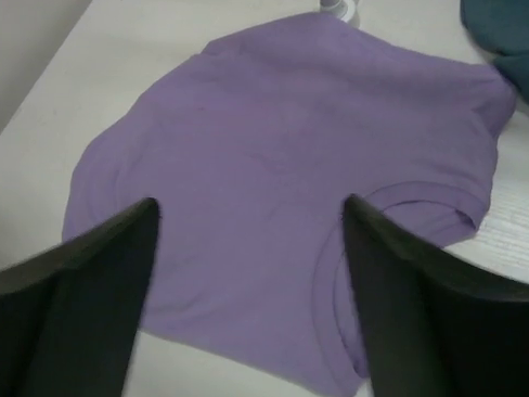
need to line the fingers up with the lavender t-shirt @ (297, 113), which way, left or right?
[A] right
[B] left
A
